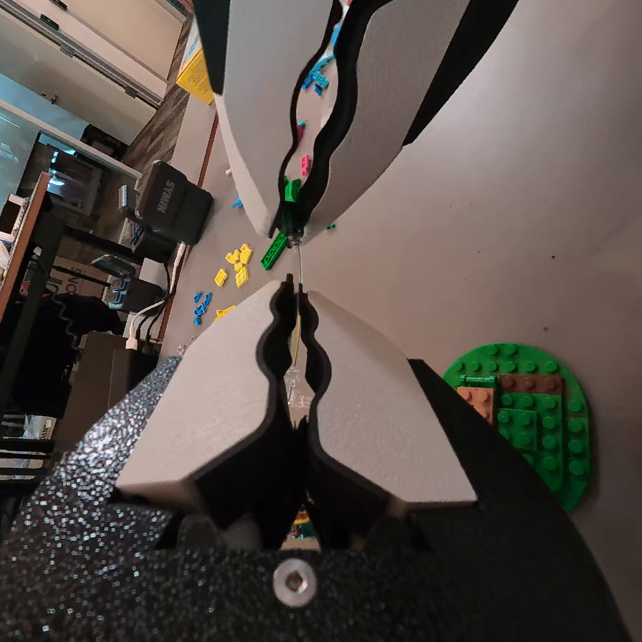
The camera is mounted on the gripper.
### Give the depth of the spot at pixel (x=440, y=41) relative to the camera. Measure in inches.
About 4.4 in.

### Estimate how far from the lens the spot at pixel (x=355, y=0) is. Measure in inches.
About 4.4 in.

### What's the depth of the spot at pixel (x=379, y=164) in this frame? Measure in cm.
About 13.2 cm.

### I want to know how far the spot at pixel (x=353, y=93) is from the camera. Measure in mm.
About 116 mm.

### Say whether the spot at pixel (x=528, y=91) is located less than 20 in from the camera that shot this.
Yes.

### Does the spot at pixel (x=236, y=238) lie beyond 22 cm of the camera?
Yes.

